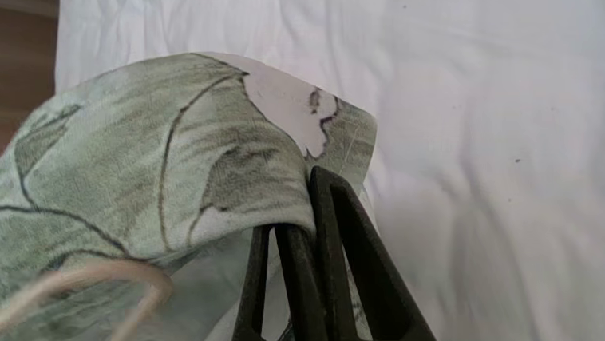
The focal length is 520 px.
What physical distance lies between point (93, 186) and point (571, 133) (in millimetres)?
201

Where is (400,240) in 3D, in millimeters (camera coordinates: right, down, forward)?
(55, 41, 298)

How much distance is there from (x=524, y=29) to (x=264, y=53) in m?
0.21

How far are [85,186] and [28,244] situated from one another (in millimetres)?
20

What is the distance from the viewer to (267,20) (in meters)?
0.42

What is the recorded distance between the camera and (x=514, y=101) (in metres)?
0.26

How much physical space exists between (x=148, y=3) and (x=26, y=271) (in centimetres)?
52.5

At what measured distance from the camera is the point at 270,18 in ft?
1.36

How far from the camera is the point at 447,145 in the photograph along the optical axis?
0.924 ft

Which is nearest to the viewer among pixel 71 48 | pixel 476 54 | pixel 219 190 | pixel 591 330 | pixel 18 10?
pixel 219 190

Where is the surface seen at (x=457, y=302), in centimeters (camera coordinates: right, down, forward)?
(7.7, 6.6, 26.2)

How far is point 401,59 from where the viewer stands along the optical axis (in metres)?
0.31

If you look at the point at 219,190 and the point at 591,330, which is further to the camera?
the point at 591,330

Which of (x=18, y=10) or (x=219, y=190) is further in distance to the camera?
(x=18, y=10)

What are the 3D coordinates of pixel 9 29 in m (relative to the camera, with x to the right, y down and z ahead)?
(-0.838, -0.404, 1.451)

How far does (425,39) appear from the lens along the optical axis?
0.30m

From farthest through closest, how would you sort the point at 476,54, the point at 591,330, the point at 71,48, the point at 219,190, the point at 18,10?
the point at 18,10
the point at 71,48
the point at 476,54
the point at 591,330
the point at 219,190

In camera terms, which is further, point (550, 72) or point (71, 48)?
point (71, 48)

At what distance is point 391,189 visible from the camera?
12.11 inches

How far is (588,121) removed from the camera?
228 millimetres

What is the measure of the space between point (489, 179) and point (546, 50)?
0.06 m

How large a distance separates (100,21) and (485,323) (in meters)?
0.64

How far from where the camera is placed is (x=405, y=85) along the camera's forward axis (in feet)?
1.01
